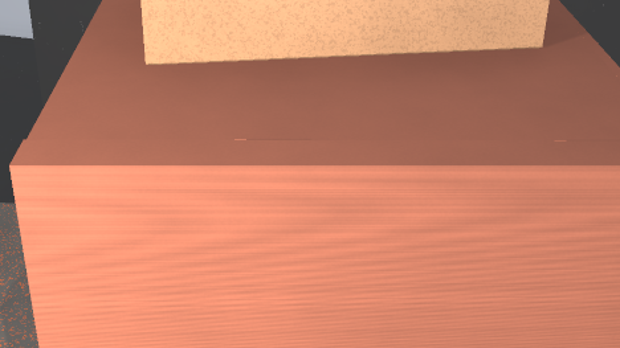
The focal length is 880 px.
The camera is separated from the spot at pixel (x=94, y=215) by 25.3 centimetres.
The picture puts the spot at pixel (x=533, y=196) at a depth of 25.5 centimetres.
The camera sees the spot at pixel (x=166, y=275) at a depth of 26.4 centimetres.
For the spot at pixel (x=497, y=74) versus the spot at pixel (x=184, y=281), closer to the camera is the spot at pixel (x=184, y=281).
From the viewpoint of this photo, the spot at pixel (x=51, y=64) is 122.6 centimetres away.
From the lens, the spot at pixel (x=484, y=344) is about 28.2 centimetres away.
